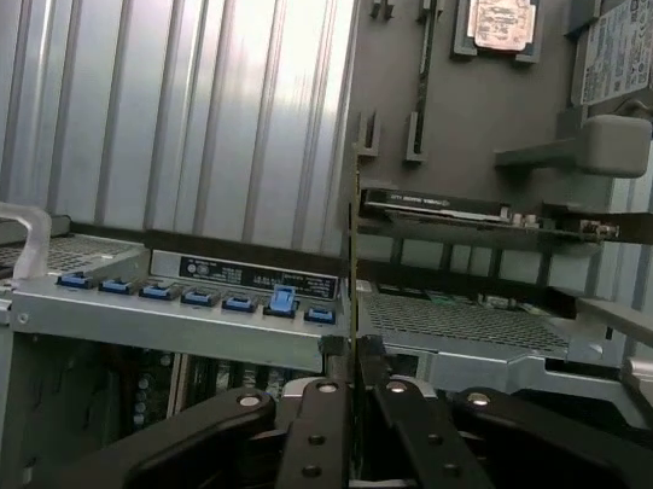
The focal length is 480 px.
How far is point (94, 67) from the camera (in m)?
0.37
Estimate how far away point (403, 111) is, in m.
0.36
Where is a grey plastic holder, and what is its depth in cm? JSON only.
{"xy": [33, 260], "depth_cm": 23.5}
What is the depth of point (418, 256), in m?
0.38
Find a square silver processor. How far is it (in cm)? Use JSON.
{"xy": [502, 17], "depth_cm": 34.9}
